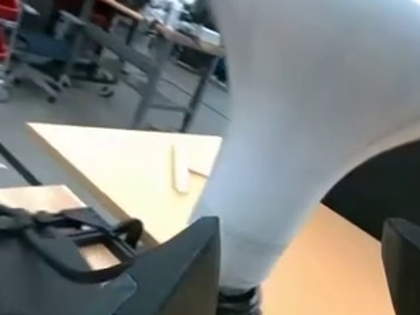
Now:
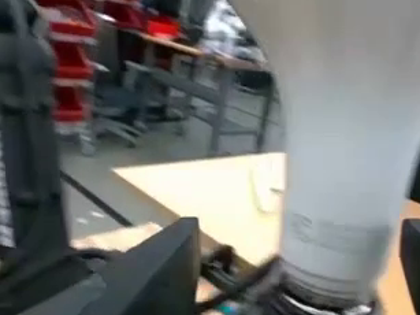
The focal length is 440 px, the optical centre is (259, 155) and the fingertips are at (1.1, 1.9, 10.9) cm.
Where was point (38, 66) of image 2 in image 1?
out of view
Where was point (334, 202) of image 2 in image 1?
[249, 211]
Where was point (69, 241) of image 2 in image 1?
out of view
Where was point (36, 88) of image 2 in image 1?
out of view
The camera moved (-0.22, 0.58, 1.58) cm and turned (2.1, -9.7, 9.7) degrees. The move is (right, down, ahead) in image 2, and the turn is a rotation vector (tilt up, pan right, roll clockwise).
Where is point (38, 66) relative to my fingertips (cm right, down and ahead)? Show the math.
Same point in image 1: out of view, so can't triangulate
Estimated depth ~ 30.2 cm
Right of the camera = (x - centre x) * depth / focal length = (38 - 259) * 30.2 / 440 = -15.2 cm
Down from the camera = (y - centre y) * depth / focal length = (66 - 155) * 30.2 / 440 = -6.1 cm
From the fingertips = (right, down, depth) - fingertips = (-15.2, -6.1, 30.2) - (1.1, 1.9, 10.9) = (-16.3, -8.0, 19.3) cm
Between the fingers? no
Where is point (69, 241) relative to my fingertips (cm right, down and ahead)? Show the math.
Same point in image 1: out of view, so can't triangulate
Estimated depth ~ 30.4 cm
Right of the camera ~ -13.3 cm
Down from the camera ~ 6.0 cm
From the fingertips = (right, down, depth) - fingertips = (-13.3, 6.0, 30.4) - (1.1, 1.9, 10.9) = (-14.4, 4.1, 19.5) cm
Between the fingers? no
